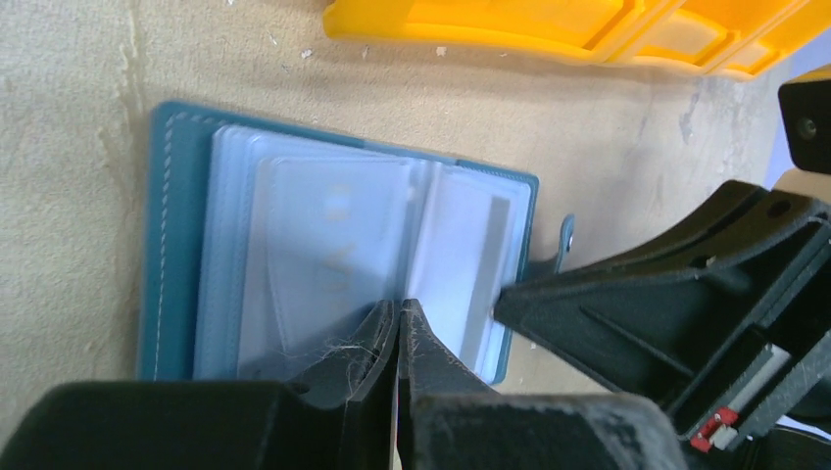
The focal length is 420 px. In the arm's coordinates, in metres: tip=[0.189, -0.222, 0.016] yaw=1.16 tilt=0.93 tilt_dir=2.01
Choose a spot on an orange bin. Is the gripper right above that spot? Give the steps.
Orange bin: at (694, 36)
Spot straight below the gripper: (384, 303)
Gap right in the image ≈ 0.145 m
Gap up in the image ≈ 0.109 m
Image right, in the arm's axes = (cos(yaw), sin(yaw)) = (cos(1.16), sin(1.16)) = (0.399, 0.917)
Image up, in the arm's axes = (-sin(yaw), cos(yaw)) = (-0.917, 0.399)
Move = gap right × image right + gap up × image up = 0.145 × (0.399, 0.917) + 0.109 × (-0.917, 0.399) = (-0.042, 0.176) m
Goal = tip + move = (0.189, -0.222) + (-0.042, 0.176) = (0.147, -0.046) m
Distance to move = √((-0.042)² + 0.176²) = 0.181 m
Lined up (within 0.02 m)? 0.181 ≥ 0.02, so no
